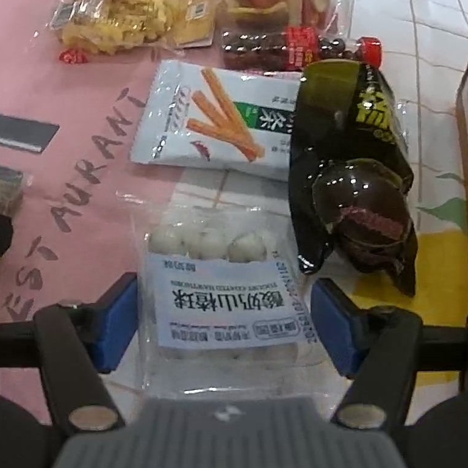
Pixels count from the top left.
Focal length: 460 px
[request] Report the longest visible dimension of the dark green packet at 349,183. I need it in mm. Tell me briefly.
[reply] It measures roughly 89 mm.
